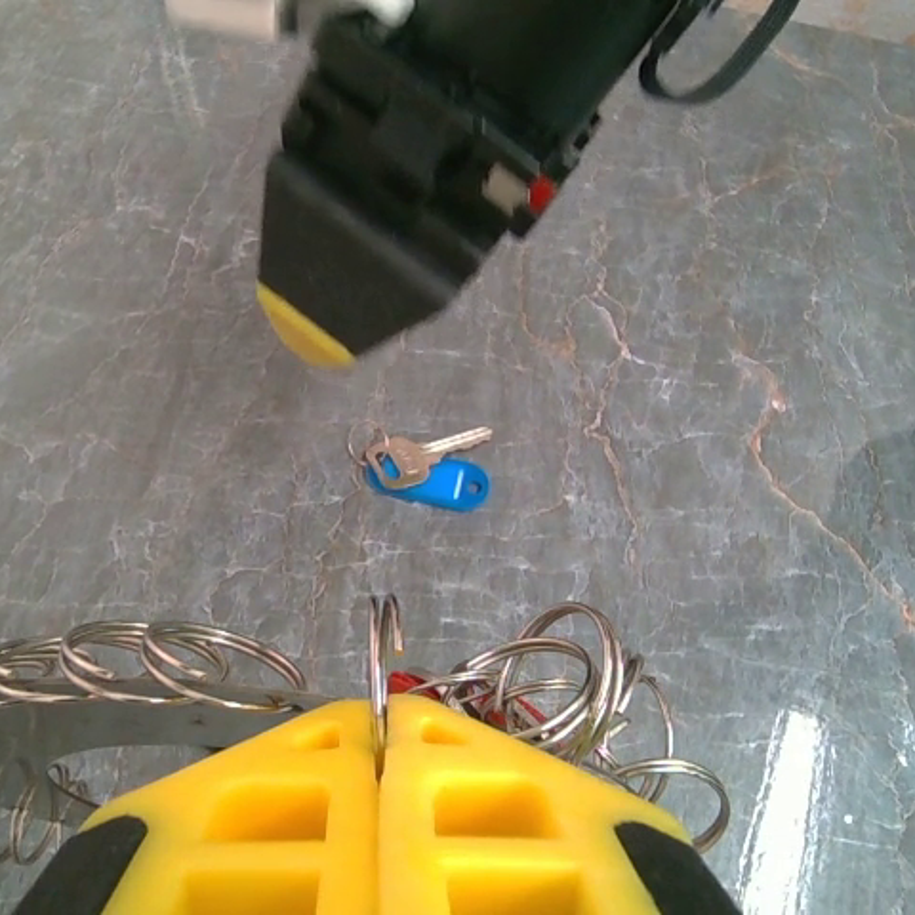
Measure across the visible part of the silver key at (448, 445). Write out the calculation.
Actual size ≈ 5.2 cm
Endpoints: (375, 470), (492, 431)
Size in pixels = √((492 - 375)² + (470 - 431)²) = 123 px
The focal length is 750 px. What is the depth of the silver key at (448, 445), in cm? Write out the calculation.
Depth = focal length · actual size / size in pixels = 750 · 5.2 / 123 = 31.7 cm
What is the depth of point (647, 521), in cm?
28.5
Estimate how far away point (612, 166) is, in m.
0.406
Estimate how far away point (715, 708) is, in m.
0.246
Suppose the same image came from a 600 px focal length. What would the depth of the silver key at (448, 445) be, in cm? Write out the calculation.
Depth = focal length · actual size / size in pixels = 600 · 5.2 / 123 = 25.4 cm
